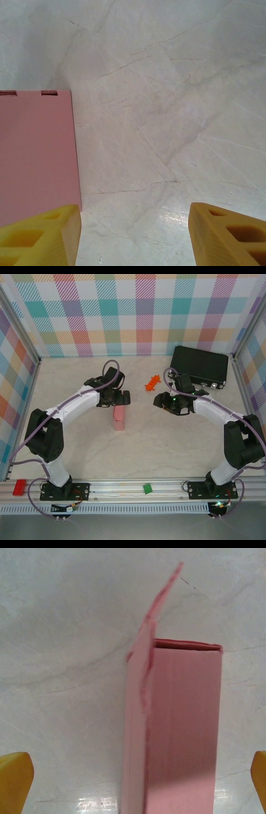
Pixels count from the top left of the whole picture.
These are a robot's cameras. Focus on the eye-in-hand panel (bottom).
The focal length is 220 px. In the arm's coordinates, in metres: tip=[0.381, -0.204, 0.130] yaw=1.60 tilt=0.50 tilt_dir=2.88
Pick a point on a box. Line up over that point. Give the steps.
Box: at (181, 725)
Going straight down, the gripper lands at: (141, 763)
Offset right in the picture: about 0.017 m
Offset up in the picture: about 0.016 m
Picture right, in the arm's axes = (cos(yaw), sin(yaw)) = (cos(1.60), sin(1.60)) = (-0.029, 1.000)
Picture up, in the arm's axes = (-sin(yaw), cos(yaw)) = (-1.000, -0.029)
Move = offset right * picture right + offset up * picture up = 0.017 * (-0.029, 1.000) + 0.016 * (-1.000, -0.029) = (-0.016, 0.017) m
Target = tip + move = (0.381, -0.204) + (-0.016, 0.017) = (0.365, -0.187) m
Length of the move = sqrt((-0.016)^2 + 0.017^2) = 0.023 m
Lined up already (within 0.02 m)? 0.023 >= 0.02, so no
